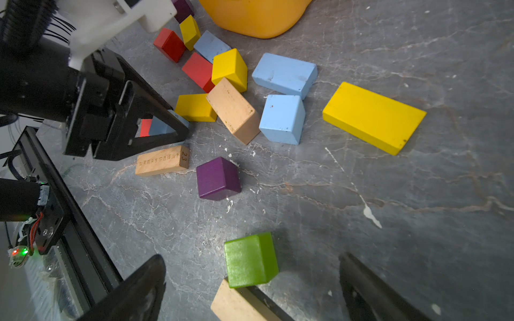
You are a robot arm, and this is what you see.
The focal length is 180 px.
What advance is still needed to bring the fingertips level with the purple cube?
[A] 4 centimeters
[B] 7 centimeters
[B]
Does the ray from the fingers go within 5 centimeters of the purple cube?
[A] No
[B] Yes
[B]
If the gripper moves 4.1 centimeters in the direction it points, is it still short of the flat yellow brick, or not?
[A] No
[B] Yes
[B]
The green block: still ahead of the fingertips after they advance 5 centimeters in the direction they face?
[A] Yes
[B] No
[B]
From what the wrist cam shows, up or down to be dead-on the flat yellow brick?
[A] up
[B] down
[A]
